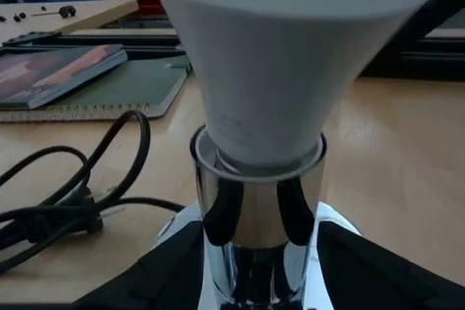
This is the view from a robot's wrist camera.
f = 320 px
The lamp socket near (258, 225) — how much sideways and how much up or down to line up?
Roughly 3 millimeters to the left and 16 millimeters up.
